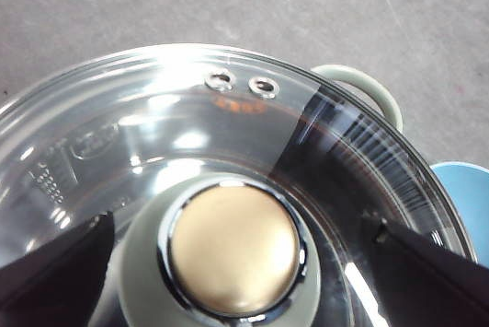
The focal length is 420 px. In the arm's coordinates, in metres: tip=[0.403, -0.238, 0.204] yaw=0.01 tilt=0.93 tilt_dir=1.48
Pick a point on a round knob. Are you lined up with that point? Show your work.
Round knob: pixel (231, 252)
Going straight down, the gripper lands at: (236, 222)
Gap right in the image ≈ -0.001 m
Gap up in the image ≈ -0.009 m
Image right, in the arm's axes = (cos(yaw), sin(yaw)) = (cos(0.01), sin(0.01)) = (1.000, 0.010)
Image up, in the arm's axes = (-sin(yaw), cos(yaw)) = (-0.010, 1.000)
Move = gap right * image right + gap up * image up = -0.001 * (1.000, 0.010) + (-0.009) * (-0.010, 1.000) = (-0.001, -0.009) m
Goal = tip + move = (0.403, -0.238) + (-0.001, -0.009) = (0.402, -0.247) m
Distance to move = sqrt((-0.001)^2 + (-0.009)^2) = 0.009 m
Lined up (within 0.02 m)? 0.009 < 0.02, so yes
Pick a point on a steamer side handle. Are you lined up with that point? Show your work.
Steamer side handle: pixel (369, 86)
Going straight down, the gripper lands at: (236, 222)
Gap right in the image ≈ 0.092 m
Gap up in the image ≈ 0.118 m
Image right, in the arm's axes = (cos(yaw), sin(yaw)) = (cos(0.01), sin(0.01)) = (1.000, 0.010)
Image up, in the arm's axes = (-sin(yaw), cos(yaw)) = (-0.010, 1.000)
Move = gap right * image right + gap up * image up = 0.092 * (1.000, 0.010) + 0.118 * (-0.010, 1.000) = (0.091, 0.119) m
Goal = tip + move = (0.403, -0.238) + (0.091, 0.119) = (0.494, -0.119) m
Distance to move = sqrt(0.091^2 + 0.119^2) = 0.150 m
Lined up (within 0.02 m)? 0.150 >= 0.02, so no
